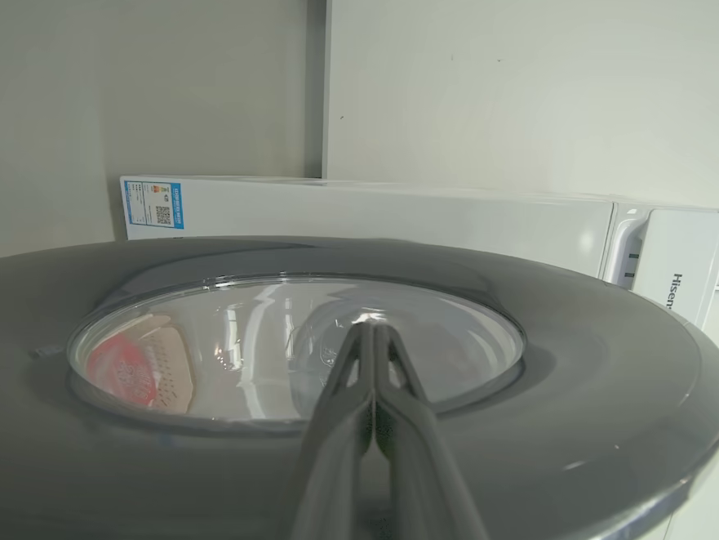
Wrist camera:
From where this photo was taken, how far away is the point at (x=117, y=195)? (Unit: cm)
It's about 60.4 cm away.
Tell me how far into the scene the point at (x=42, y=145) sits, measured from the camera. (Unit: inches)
I'd say 19.8 in.
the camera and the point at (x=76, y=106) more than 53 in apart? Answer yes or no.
no
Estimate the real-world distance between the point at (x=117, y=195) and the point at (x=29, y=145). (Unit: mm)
~128 mm
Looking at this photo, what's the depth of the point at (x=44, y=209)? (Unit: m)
Close to 0.509 m.
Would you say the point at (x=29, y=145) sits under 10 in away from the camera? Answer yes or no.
no
